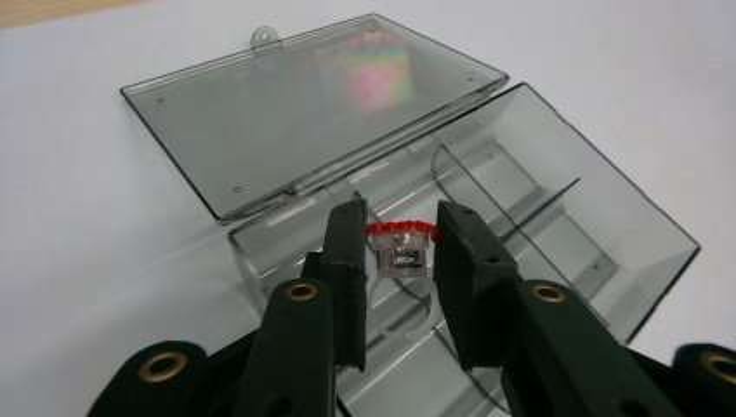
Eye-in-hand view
[request] Guess how far the spot at pixel (118,86) is from the lens.
[reply] roughly 20.9 cm
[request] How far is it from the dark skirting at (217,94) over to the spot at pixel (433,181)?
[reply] No dark skirting in view, so I can't say.
[request] distance from camera to the spot at pixel (313,110)?
[reply] roughly 20.7 cm
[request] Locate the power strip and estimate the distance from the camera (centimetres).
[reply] I'd need a view that shows the power strip, and this one doesn't.
